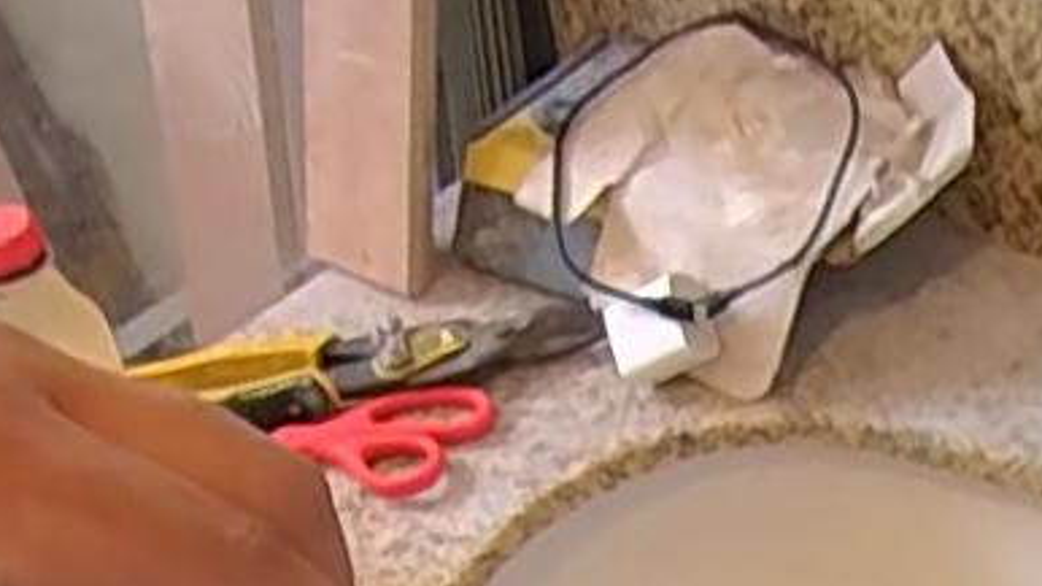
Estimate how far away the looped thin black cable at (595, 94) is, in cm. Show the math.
Edge pixels: (710, 14), (710, 321)
Physical size ≈ 15.1 cm
Size in pixels = 321 − 14 = 307 px
Focal length ≈ 1580 px
Distance from the camera = focal length × physical size ÷ size in pixels = 1580 × 15.1 ÷ 307 = 77.7 cm
